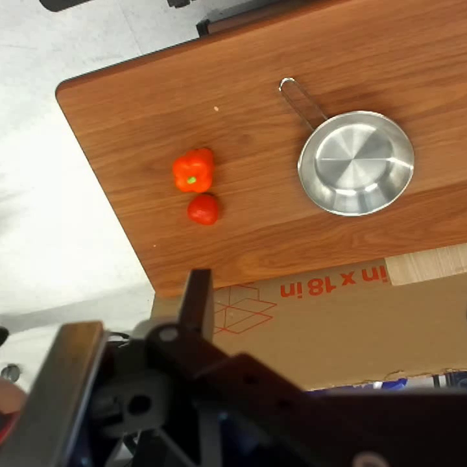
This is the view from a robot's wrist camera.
In real life, the one that is shorter in length out of the shiny round pan @ (x=355, y=167) and the pepper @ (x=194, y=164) is the pepper.
From the camera's view, relative to the shiny round pan @ (x=355, y=167), the pepper is on the left.
